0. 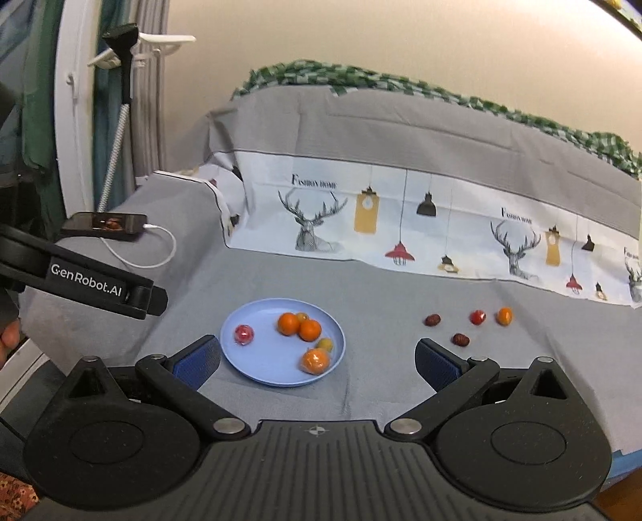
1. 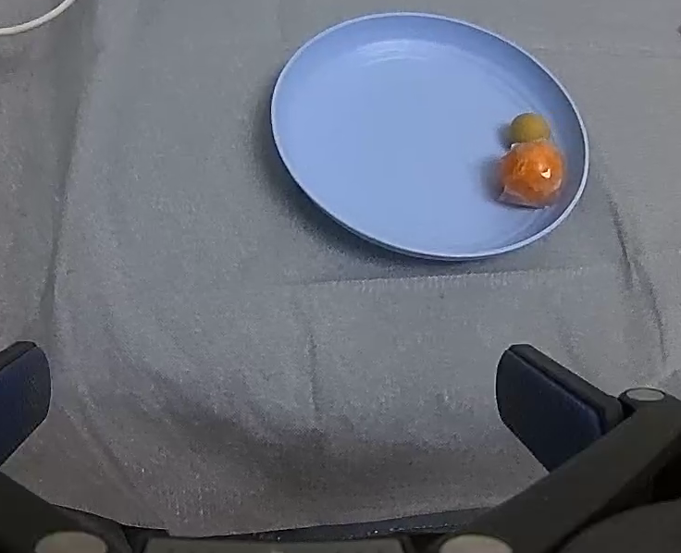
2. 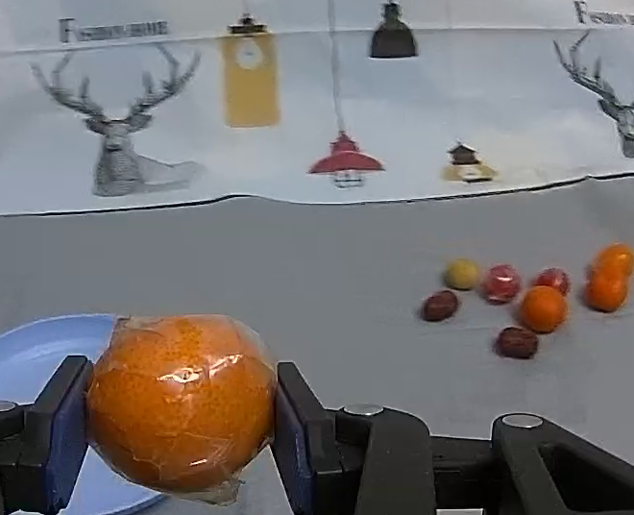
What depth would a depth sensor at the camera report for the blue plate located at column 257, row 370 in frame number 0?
About 42.7 centimeters.

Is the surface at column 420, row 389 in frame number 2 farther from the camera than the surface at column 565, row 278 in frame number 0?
No.

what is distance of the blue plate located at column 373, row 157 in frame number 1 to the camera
About 41.6 centimeters.

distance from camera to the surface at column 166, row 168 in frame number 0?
About 109.8 centimeters.

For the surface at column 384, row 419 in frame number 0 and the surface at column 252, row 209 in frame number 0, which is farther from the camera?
The surface at column 252, row 209 in frame number 0.

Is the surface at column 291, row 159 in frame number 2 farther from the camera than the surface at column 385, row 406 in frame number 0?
Yes.

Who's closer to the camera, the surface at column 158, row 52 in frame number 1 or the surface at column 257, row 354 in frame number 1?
The surface at column 257, row 354 in frame number 1.

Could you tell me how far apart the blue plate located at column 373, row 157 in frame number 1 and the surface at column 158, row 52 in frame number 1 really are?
About 17.6 centimeters.

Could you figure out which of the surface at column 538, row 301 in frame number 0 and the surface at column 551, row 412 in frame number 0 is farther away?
The surface at column 538, row 301 in frame number 0.

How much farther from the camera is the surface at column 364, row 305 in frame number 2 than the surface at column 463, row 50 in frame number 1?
13.5 centimeters.

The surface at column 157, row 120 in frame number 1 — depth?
About 42.4 centimeters.

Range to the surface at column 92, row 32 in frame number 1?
About 43.7 centimeters.

